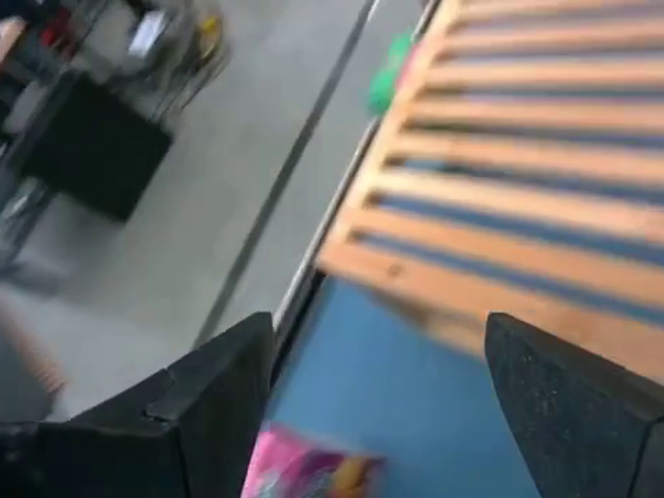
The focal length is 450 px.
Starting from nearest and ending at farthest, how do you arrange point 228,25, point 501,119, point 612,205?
point 612,205, point 501,119, point 228,25

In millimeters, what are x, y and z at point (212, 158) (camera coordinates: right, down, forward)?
(-600, -454, 2261)

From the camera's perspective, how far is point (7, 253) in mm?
2663

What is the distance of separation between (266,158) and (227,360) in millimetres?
2008

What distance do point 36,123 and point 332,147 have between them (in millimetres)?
1439

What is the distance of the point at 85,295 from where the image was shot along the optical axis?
93.26 inches

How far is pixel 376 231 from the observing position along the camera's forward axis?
0.887 ft

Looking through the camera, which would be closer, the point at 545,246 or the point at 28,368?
the point at 545,246

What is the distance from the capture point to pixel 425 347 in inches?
15.59

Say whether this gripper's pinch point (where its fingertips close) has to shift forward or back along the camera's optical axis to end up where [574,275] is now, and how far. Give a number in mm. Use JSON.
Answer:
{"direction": "forward", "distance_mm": 90}

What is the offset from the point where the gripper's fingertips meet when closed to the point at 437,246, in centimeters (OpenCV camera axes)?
(4.6, -2.1, 13.5)

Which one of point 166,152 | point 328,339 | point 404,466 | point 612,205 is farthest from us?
point 166,152

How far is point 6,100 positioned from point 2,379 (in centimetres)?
149.5

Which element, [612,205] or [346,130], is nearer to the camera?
[612,205]

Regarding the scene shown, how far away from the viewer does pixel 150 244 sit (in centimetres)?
224.0

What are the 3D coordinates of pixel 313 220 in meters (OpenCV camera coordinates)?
(-0.071, -0.108, 1.719)

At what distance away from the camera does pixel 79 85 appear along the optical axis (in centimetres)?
211.1

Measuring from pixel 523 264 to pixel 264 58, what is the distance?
95.77 inches

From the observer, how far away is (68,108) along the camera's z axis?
210.7cm

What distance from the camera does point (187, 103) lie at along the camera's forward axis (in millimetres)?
2633

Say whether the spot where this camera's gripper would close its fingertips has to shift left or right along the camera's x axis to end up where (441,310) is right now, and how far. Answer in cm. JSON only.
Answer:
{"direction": "right", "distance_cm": 4.5}

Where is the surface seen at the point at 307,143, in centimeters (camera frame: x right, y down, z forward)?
(-10.2, -44.9, 191.2)

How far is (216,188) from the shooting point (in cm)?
213.4

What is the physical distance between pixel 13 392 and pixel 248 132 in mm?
1834

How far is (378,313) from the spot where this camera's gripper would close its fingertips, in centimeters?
33.3

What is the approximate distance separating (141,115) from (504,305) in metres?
2.501

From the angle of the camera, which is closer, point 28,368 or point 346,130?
point 346,130
